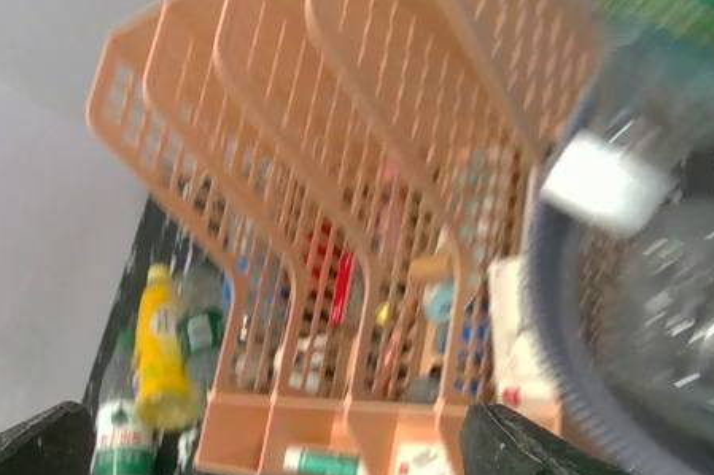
Does the white cap seen at (605, 185) come before or after the image centre in a left-to-right scan? Return JSON.
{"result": "after"}
In a left-right mirrored copy of this photo, which side shows the peach-orange slotted organizer seen at (248, 73), left or right? Return JSON.
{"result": "right"}
